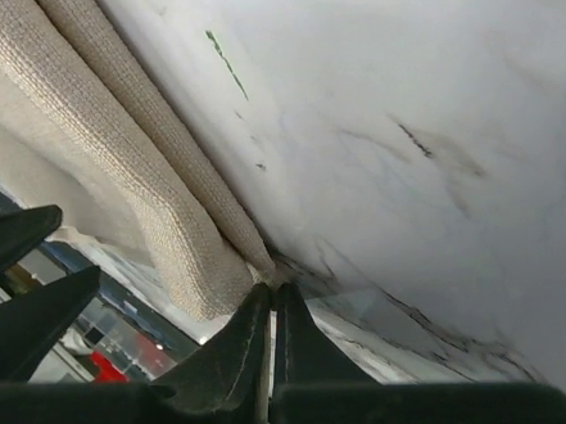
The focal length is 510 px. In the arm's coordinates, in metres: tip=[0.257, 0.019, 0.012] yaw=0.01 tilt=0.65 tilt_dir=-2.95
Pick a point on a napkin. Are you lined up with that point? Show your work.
Napkin: pixel (77, 136)
Going straight down, the gripper lands at: (284, 286)
Gap right in the picture: about -0.040 m
Gap up in the picture: about 0.054 m
Picture right, in the arm's axes = (cos(yaw), sin(yaw)) = (cos(0.01), sin(0.01)) = (1.000, 0.010)
Picture up, in the arm's axes = (-sin(yaw), cos(yaw)) = (-0.010, 1.000)
Move = gap right * picture right + gap up * picture up = -0.040 * (1.000, 0.010) + 0.054 * (-0.010, 1.000) = (-0.041, 0.054) m
New position = tip + move = (0.257, 0.019) + (-0.041, 0.054) = (0.216, 0.073) m
Length of the move = sqrt((-0.041)^2 + 0.054^2) = 0.068 m
Lined up (within 0.02 m)? 0.068 >= 0.02, so no
